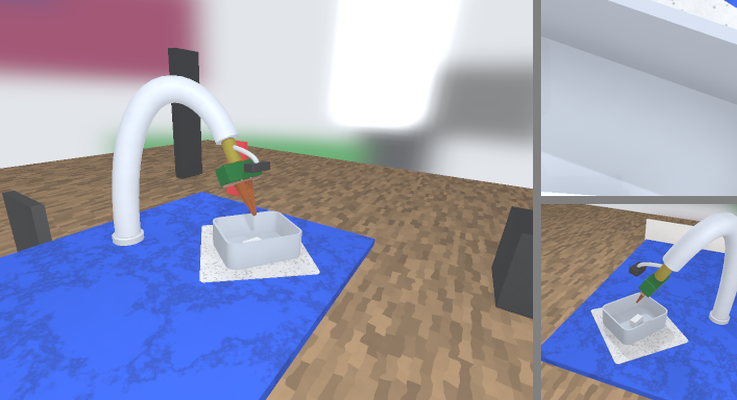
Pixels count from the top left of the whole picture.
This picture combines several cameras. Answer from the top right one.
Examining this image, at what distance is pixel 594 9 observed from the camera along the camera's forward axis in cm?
19.1

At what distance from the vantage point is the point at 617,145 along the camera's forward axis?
0.782ft

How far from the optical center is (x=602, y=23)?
0.203m

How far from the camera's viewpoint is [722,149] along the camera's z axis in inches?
9.68

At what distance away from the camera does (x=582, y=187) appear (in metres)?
0.230

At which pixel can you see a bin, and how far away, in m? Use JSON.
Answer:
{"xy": [579, 108], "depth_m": 0.241}
